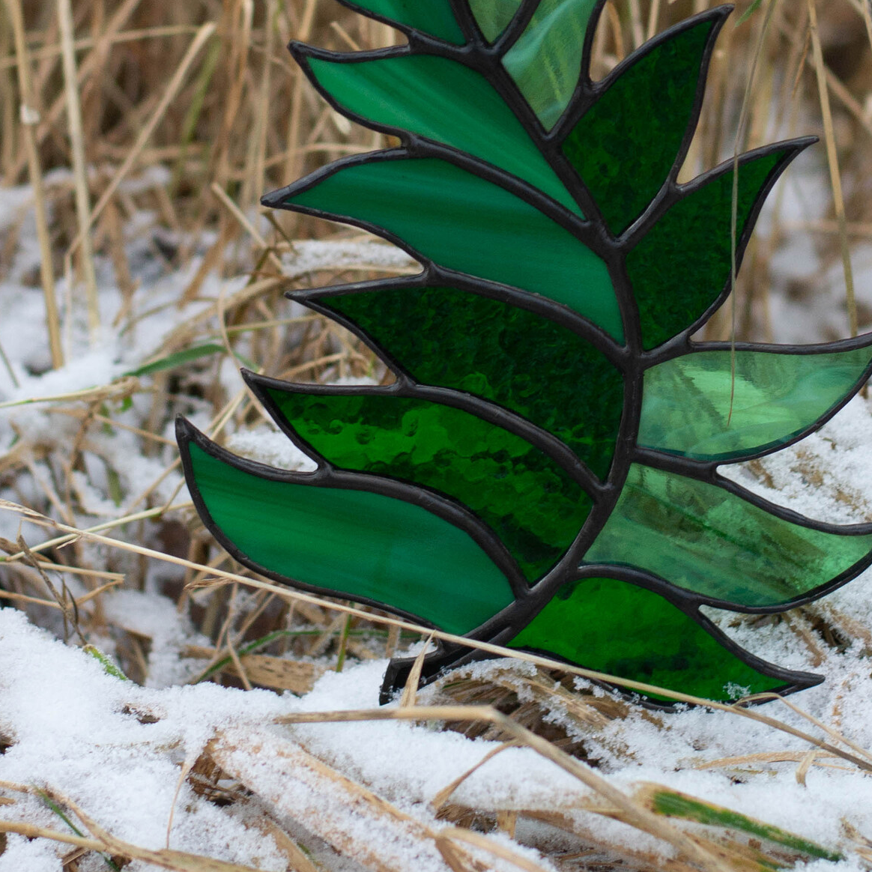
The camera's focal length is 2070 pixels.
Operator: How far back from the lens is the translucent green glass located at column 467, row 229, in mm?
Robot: 509 mm.
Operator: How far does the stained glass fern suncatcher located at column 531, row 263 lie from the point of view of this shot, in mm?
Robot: 512 mm.
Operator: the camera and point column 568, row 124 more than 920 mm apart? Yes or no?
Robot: No.
